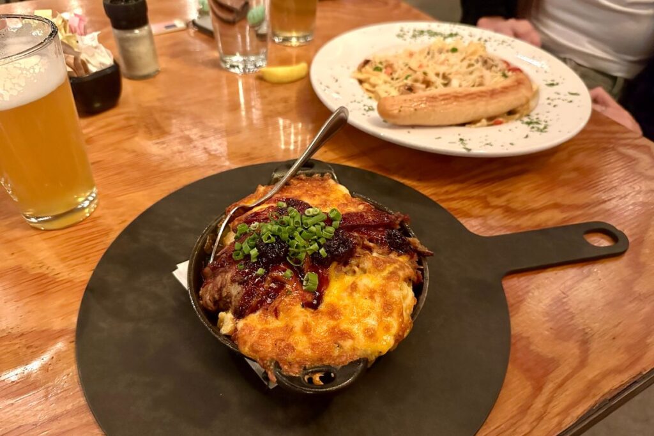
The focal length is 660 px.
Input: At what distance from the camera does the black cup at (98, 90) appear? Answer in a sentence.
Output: That's 639 mm.
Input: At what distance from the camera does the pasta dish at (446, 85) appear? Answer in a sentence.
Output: That's 695 mm.
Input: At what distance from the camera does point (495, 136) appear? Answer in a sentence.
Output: That's 605 mm.
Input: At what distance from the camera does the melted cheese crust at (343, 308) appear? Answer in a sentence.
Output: That's 419 mm.
